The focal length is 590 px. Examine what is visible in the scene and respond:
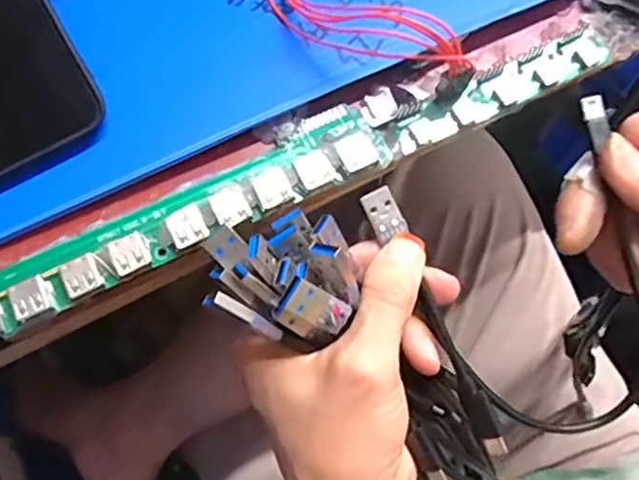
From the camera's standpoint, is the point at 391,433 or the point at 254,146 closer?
the point at 391,433

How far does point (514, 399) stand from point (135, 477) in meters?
0.303

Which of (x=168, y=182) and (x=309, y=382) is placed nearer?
(x=309, y=382)

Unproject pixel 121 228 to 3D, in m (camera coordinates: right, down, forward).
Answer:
(-0.077, -0.004, 0.226)

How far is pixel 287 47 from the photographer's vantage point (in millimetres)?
249

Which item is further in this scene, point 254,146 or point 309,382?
point 254,146

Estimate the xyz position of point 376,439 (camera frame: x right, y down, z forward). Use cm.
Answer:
(1.9, 6.6, 20.1)

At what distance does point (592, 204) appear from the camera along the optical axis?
22.4cm

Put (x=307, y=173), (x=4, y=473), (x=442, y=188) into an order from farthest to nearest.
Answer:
(x=4, y=473), (x=442, y=188), (x=307, y=173)

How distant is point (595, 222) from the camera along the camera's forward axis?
224mm

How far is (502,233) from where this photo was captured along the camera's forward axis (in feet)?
1.313

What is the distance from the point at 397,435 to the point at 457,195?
221 mm

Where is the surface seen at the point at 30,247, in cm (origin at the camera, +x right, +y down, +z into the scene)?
(-11.4, 0.3, 22.6)

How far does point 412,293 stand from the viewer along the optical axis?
215mm

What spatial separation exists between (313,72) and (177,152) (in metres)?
0.065

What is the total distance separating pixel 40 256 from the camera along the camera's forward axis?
0.726 ft

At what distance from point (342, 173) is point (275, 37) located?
2.69 inches

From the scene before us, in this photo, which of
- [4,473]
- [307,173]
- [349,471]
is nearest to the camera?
[349,471]

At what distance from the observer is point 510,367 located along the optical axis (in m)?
0.400

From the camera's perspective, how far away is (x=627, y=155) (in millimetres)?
218

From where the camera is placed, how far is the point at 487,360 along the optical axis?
401mm

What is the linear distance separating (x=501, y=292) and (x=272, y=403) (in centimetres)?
23.2

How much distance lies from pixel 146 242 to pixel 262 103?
0.075 meters
